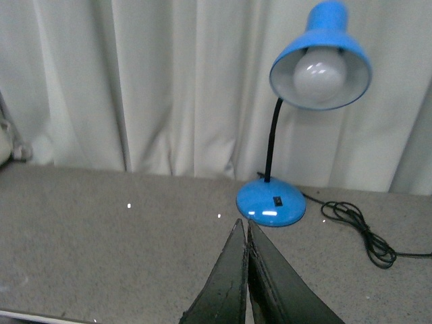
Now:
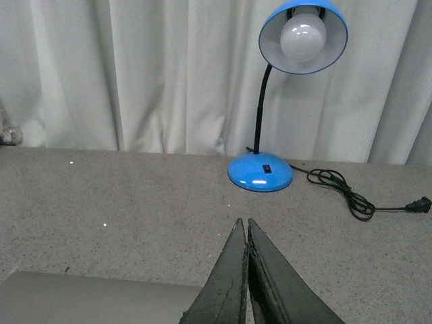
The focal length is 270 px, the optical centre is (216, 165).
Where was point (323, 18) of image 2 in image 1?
[343, 54]
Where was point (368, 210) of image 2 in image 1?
[388, 256]
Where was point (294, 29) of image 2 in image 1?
[309, 67]
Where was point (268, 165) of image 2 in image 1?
[279, 197]
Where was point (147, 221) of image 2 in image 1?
[148, 258]
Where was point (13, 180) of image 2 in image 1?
[19, 203]
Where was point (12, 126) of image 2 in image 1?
[22, 142]
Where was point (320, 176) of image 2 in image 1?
[336, 209]
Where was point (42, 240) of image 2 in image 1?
[40, 278]
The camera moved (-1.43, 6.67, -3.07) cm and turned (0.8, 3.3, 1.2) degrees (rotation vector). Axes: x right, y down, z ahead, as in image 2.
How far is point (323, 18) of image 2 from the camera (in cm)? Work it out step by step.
In image 1: (343, 54)
Lens distortion: small
With the camera's turn undone = (343, 54) rotated by (-0.8, -3.3, -1.2) degrees = (322, 59)
Disparity in y = 59 - 18 = 41 px
Pixels from centre = 59 - 165 = -106 px
Depth = (focal length · move down - pixels from centre · move ahead) / disparity = (270 · 6.67 - (-106) · (-3.07)) / 41 = (1800.9 - 325.42) / 41 = 1475.48 / 41 = 36.0 cm
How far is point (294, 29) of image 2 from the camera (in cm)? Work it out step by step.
In image 1: (309, 67)
Lens distortion: small
With the camera's turn undone = (309, 67) rotated by (-0.8, -3.3, -1.2) degrees = (290, 71)
Disparity in y = 71 - 29 = 42 px
Pixels from centre = 71 - 165 = -94 px
Depth = (focal length · move down - pixels from centre · move ahead) / disparity = (270 · 6.67 - (-94) · (-3.07)) / 42 = (1800.9 - 288.58) / 42 = 1512.32 / 42 = 36.0 cm
